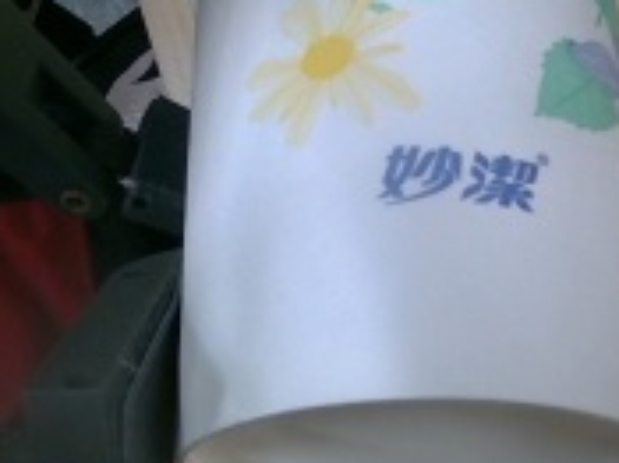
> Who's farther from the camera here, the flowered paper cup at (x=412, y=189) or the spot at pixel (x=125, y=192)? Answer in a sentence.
The spot at pixel (x=125, y=192) lies farther out.
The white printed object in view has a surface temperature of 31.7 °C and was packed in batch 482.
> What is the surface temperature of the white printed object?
The surface temperature of the white printed object is 31.7 °C.
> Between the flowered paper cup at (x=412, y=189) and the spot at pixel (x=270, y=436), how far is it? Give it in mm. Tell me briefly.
Around 26 millimetres, point to point.
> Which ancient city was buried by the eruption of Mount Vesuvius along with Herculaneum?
Pompeii
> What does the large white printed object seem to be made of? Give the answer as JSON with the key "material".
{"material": "paper"}
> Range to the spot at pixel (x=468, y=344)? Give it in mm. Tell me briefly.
Depth: 60 millimetres.
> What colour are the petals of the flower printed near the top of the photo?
Pale yellow
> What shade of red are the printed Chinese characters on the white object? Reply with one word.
Blue
